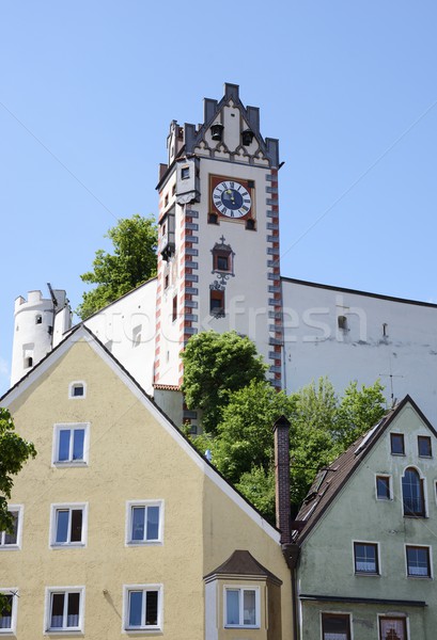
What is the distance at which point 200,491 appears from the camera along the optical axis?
37.8 metres

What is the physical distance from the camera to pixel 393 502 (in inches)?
1544

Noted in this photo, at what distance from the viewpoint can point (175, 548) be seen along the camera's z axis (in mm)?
37062

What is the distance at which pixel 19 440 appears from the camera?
28.7 meters

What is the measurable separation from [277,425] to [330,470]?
371cm

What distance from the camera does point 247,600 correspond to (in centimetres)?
3656

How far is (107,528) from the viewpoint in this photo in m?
37.5

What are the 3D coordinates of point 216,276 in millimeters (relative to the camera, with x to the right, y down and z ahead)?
(-131, -2655, 75562)

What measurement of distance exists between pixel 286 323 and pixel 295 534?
38.8 m

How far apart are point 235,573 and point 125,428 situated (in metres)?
5.96

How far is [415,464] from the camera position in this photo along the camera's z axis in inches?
1577

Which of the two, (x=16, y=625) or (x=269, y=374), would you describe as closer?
(x=16, y=625)

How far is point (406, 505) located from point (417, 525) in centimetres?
73

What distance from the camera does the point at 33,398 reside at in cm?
3950

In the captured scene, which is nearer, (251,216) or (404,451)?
(404,451)

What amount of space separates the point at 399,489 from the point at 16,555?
1224 centimetres

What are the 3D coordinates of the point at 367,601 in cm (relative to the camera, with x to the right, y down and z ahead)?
(452, 857, 3747)

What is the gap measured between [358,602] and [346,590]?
498 mm

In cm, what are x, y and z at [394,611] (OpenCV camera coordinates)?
(538, 892, 3759)

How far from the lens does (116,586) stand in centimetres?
3659

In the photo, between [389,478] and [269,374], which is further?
[269,374]
